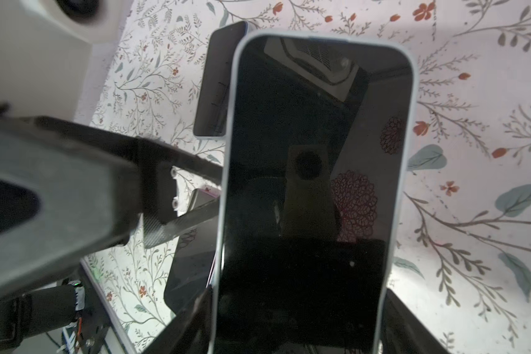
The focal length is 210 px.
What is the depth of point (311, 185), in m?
0.085
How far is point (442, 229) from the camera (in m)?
0.155
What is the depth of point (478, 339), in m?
0.138
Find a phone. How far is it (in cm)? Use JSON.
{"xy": [321, 115], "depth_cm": 8.4}
